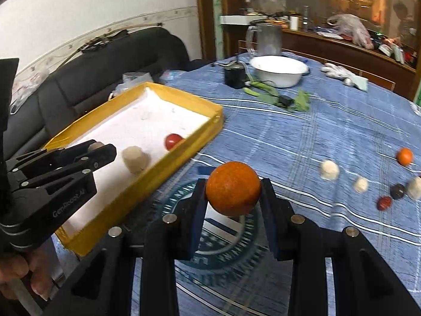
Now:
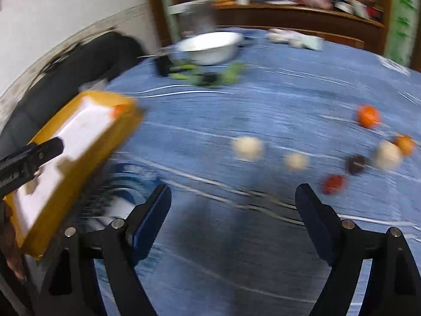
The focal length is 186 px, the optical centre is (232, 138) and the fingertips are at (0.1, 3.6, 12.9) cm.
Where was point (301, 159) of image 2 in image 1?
[363, 183]
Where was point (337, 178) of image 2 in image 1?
[387, 199]
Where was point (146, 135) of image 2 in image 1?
[231, 143]
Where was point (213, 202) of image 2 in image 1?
[306, 209]
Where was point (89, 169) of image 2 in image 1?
[171, 167]
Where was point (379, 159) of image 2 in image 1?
[412, 190]
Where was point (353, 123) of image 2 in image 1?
[393, 159]
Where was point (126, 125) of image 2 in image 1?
[212, 130]
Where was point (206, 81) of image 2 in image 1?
[281, 103]
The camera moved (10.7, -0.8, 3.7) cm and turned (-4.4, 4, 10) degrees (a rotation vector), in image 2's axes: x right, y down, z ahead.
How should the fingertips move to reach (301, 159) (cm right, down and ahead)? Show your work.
Match in image 1: (363, 183)
Lens distortion: too large to triangulate
Estimated depth ≈ 18.7 cm
Right of the camera ≈ 7.4 cm
Down from the camera ≈ 2.3 cm
Offset = (right, down, depth) - fingertips = (7.4, 2.3, 18.7) - (0.1, 3.6, 12.9) = (7.3, -1.3, 5.8) cm
If I closed now, would that point be between the fingertips? no
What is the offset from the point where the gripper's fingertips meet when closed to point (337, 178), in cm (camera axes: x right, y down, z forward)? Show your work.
Match in image 1: (387, 199)
Lens distortion: too large to triangulate
Estimated depth ≈ 16.2 cm
Right of the camera ≈ 10.6 cm
Down from the camera ≈ 4.1 cm
Offset = (right, down, depth) - fingertips = (10.6, 4.1, 16.2) - (0.1, 3.6, 12.9) = (10.5, 0.5, 3.3) cm
If I closed now, would that point be between the fingertips? no
